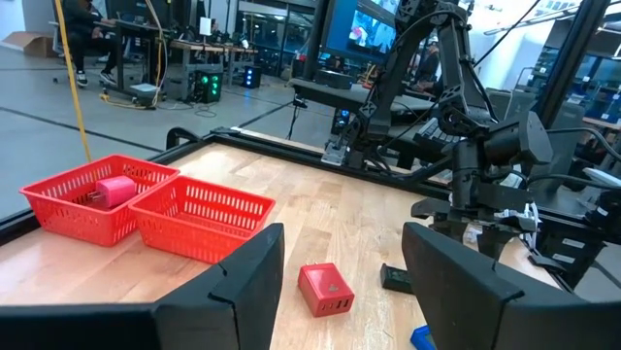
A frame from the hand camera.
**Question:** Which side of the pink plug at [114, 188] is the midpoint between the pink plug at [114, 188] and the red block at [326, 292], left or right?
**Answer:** right

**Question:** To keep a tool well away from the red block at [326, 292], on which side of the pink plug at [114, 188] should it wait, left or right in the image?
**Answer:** left

